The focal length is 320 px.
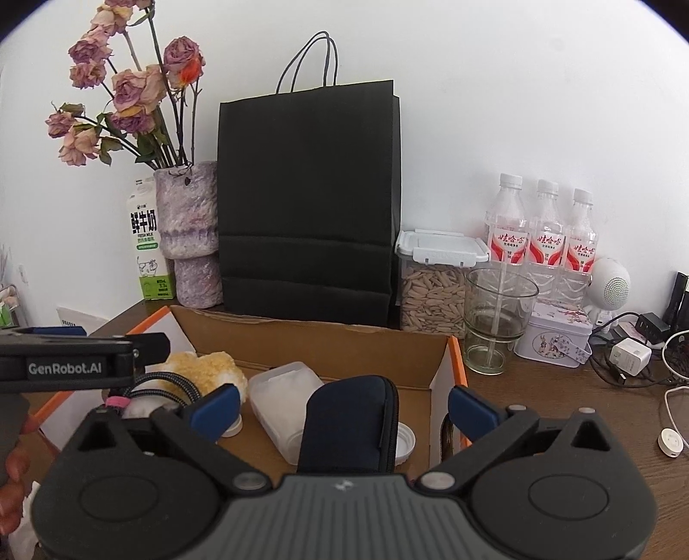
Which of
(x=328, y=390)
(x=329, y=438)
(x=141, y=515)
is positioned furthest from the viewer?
(x=328, y=390)

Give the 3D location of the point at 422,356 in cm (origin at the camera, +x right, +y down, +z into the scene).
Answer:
(7.5, 4.4, 30.7)

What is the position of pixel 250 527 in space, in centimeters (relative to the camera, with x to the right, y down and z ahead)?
(-1.6, 3.5, 4.2)

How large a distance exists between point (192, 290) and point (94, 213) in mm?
481

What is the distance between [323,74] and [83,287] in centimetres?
92.0

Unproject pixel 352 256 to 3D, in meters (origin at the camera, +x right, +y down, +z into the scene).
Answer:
(0.009, -0.068, 0.394)

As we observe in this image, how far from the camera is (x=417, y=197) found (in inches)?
17.79

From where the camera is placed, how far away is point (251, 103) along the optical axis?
351 millimetres

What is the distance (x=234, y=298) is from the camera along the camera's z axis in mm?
471

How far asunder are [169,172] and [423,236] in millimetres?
383

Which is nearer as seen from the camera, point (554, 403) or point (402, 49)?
point (554, 403)

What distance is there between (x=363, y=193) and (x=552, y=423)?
0.33m

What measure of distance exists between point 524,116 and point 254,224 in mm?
425

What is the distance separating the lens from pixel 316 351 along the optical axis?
330mm

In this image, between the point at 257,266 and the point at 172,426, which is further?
the point at 257,266

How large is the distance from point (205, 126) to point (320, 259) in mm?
348

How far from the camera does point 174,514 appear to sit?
0.135 ft

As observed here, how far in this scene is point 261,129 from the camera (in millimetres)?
360

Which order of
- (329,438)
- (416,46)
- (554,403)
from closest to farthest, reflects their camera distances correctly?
1. (329,438)
2. (554,403)
3. (416,46)

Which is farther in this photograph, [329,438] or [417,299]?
[417,299]

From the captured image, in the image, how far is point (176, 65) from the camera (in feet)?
0.87

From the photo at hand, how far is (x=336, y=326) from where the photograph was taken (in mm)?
312

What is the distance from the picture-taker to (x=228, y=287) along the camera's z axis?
464 mm
